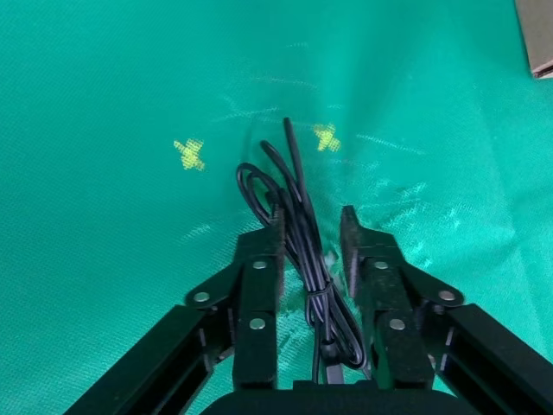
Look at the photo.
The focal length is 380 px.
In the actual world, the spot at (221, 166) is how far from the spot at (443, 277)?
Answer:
5.0 inches.
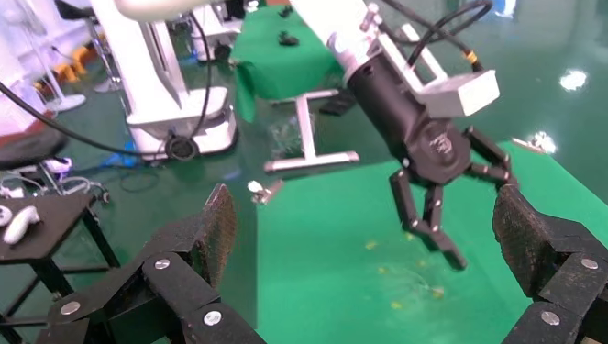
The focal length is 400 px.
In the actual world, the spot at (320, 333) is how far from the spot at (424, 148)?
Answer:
11.2 inches.
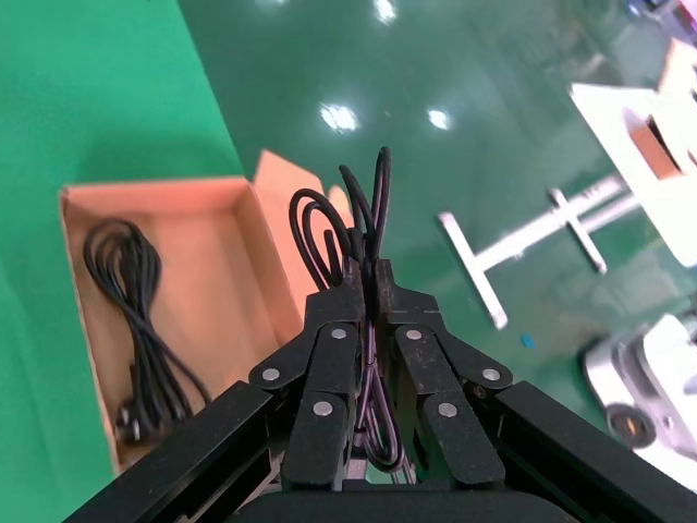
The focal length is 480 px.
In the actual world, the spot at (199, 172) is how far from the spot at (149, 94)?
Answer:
4.4 inches.
